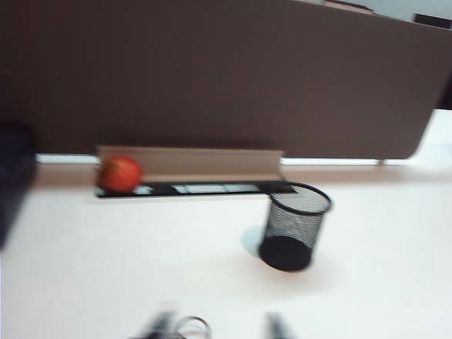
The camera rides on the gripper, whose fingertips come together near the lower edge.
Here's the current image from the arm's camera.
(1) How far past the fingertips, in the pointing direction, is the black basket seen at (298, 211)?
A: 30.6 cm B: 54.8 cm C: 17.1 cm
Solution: A
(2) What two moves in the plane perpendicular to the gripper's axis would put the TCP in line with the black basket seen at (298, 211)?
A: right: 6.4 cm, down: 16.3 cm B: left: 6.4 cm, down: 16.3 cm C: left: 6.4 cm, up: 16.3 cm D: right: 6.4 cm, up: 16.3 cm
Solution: A
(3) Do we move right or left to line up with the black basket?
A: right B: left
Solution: A
